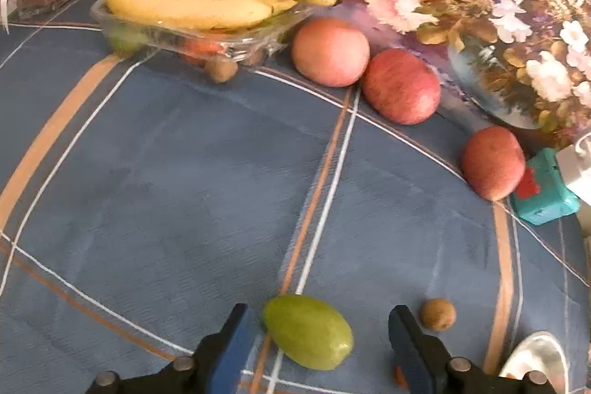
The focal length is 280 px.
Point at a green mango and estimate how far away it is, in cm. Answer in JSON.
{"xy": [308, 332], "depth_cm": 13.6}
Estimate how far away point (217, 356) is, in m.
0.077
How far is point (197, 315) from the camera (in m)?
0.140
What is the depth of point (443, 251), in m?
0.216
